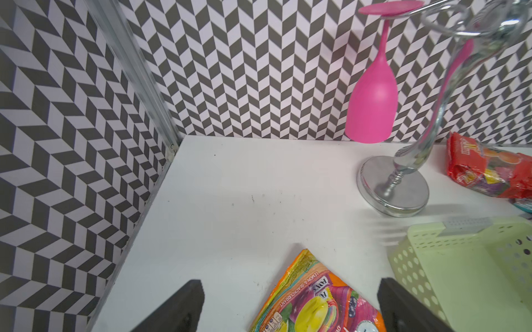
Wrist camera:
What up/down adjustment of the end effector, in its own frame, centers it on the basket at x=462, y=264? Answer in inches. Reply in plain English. The up/down offset of the basket at x=462, y=264 from the tool axis, in the gripper's frame, is 7.3 inches down.
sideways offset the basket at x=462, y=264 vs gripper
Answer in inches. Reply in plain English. Centering the tool tip on the basket at x=462, y=264 calls for a sideways translation of 12.5 inches right.
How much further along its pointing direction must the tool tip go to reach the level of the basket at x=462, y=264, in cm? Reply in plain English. The remaining forward travel before the fingers are even with the basket at x=462, y=264 is 16.5 centimeters.
